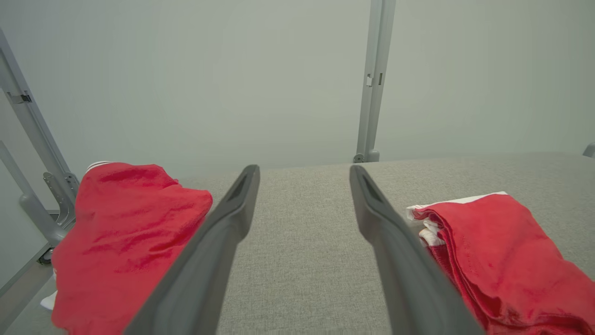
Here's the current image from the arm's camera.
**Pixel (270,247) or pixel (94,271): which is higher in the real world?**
pixel (94,271)

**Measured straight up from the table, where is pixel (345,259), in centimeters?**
0

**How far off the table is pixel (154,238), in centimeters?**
3

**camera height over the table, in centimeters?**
23

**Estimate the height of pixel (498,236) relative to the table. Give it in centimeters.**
4

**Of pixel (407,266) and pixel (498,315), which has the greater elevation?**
pixel (407,266)

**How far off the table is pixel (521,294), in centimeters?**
3

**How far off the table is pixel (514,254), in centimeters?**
3

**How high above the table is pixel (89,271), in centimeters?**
3

